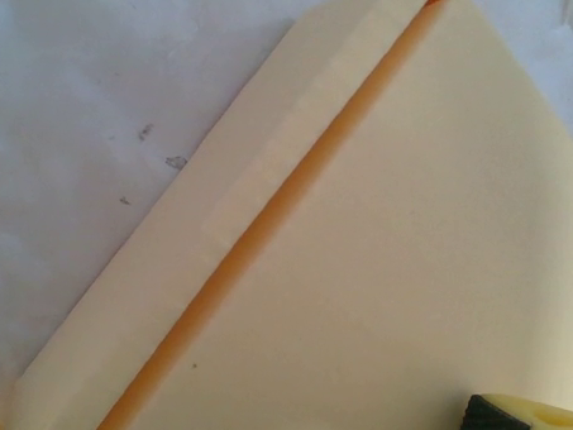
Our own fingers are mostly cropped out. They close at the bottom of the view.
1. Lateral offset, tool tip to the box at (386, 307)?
right 28 millimetres
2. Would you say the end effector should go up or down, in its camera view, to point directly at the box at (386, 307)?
up
